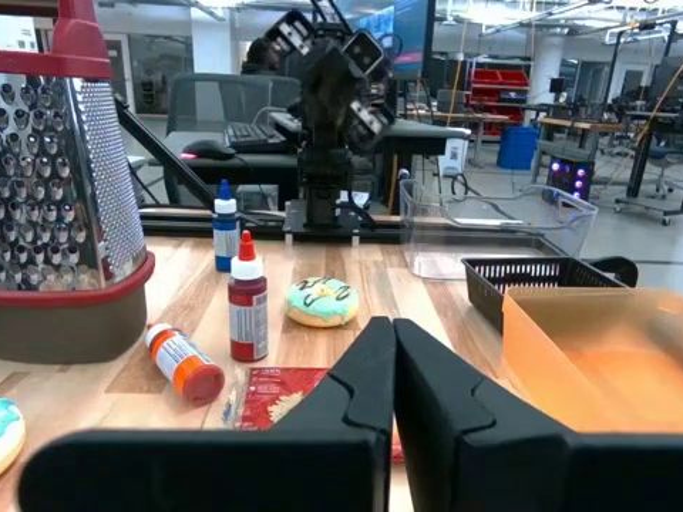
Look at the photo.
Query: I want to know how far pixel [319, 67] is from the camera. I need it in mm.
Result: 526
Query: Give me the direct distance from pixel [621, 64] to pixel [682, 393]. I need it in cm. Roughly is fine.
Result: 553
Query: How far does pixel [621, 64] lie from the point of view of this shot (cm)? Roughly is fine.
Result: 478
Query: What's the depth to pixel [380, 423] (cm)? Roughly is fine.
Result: 6
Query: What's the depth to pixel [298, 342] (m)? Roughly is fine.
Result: 0.46
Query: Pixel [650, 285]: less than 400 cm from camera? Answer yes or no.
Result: yes
